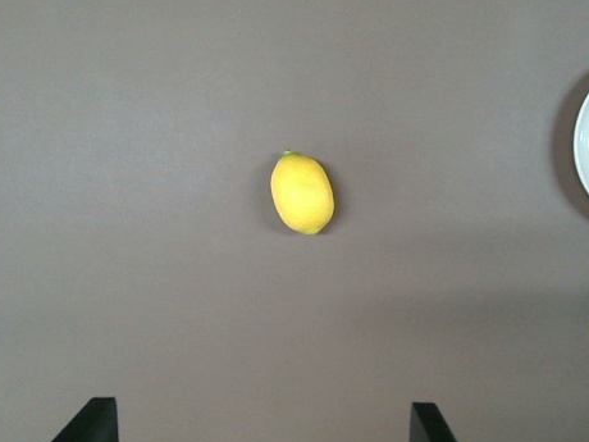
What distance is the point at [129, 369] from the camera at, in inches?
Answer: About 23.2in.
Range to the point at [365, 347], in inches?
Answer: About 22.7in.
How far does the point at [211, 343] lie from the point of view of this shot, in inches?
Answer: About 23.0in.
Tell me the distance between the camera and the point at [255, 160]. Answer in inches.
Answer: About 22.3in.
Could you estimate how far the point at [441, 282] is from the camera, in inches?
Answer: About 22.3in.
